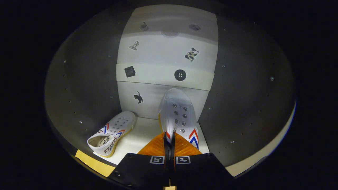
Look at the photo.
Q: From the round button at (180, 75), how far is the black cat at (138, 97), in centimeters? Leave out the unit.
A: 17.9
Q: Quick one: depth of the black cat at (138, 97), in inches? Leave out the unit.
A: 12.2
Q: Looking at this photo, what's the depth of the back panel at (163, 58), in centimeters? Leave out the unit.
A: 24.7
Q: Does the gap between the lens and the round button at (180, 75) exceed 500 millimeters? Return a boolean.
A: False
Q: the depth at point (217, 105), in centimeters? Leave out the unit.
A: 24.0
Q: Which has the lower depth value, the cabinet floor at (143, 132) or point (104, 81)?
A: point (104, 81)
